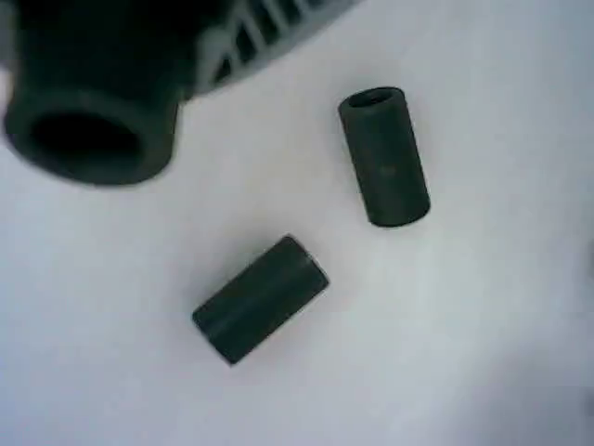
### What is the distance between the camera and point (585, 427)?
18.8 centimeters

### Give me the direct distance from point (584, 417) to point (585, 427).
0.4 centimeters

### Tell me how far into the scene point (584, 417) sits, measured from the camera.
18.9 centimeters

